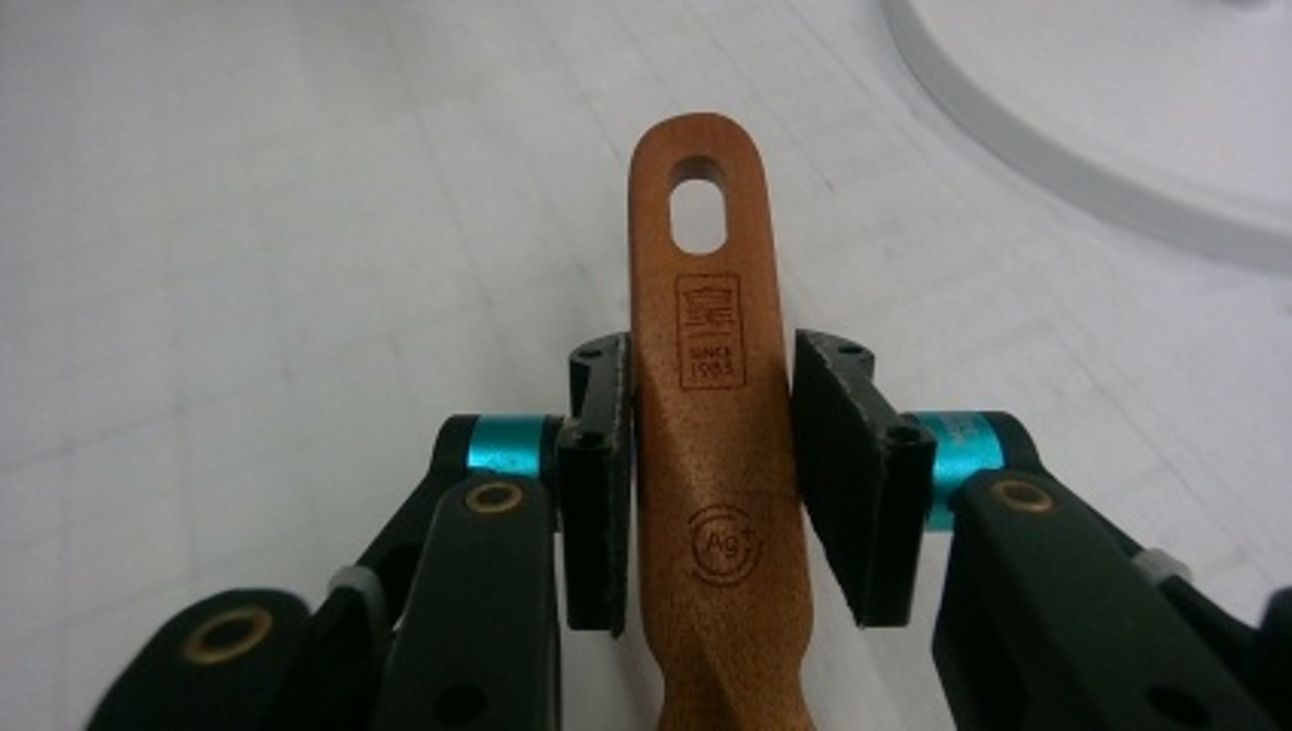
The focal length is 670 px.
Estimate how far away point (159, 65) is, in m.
0.21
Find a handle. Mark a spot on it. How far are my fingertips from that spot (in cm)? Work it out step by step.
Where the fingertips would meet: pixel (699, 402), depth: about 11.2 cm
Handle: pixel (723, 555), depth: about 8.2 cm
Forward = object depth - fingertip depth = 8.2 - 11.2 = -3.0 cm
Right of the fingertips: about 0.1 cm
Down from the fingertips: about 1.7 cm
Total distance = sqrt(forward^2 + right^2 + down^2) = sqrt((-3.0)^2 + 0.1^2 + 1.7^2) = 3.4 cm
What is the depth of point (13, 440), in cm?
14.4
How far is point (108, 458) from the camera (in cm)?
14.2
